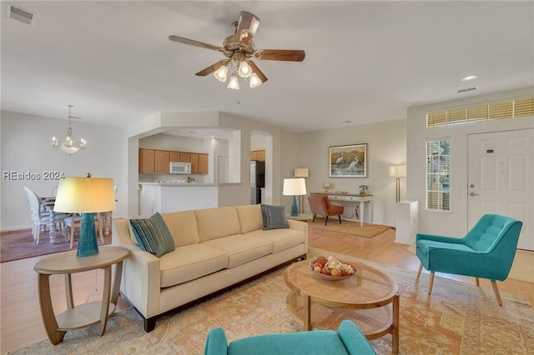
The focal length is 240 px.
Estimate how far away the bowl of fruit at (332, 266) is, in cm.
197.8
